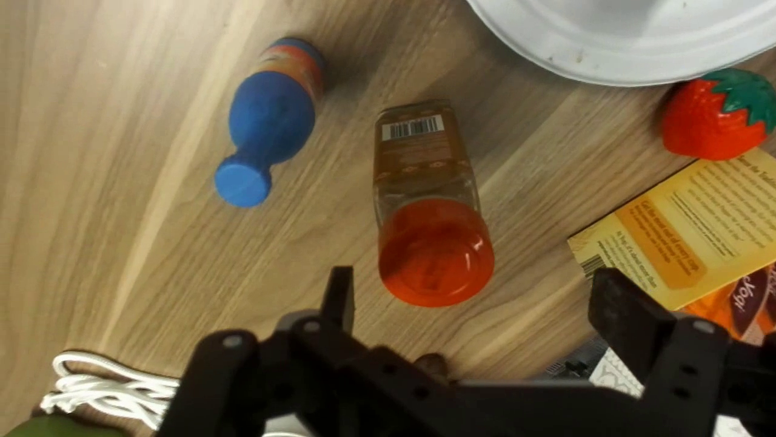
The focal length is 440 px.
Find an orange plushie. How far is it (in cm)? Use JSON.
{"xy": [715, 115], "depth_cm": 20.4}
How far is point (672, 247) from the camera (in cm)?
23.8
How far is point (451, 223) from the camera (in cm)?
15.7
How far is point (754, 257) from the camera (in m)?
0.207
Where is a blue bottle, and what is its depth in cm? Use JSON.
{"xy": [272, 113], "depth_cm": 16.0}
